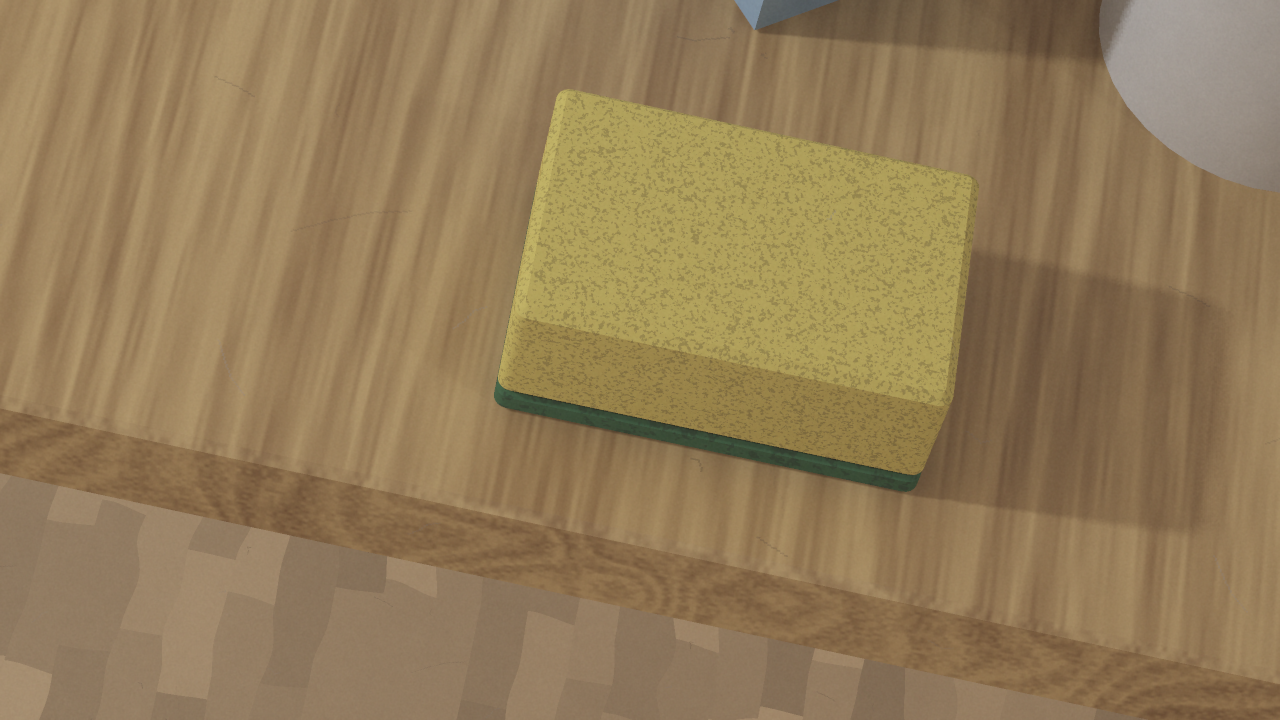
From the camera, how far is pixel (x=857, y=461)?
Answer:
82.1 centimeters.
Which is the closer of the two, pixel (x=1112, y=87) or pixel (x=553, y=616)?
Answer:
Pixel (x=1112, y=87).
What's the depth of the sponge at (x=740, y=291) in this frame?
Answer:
80.4 centimeters.
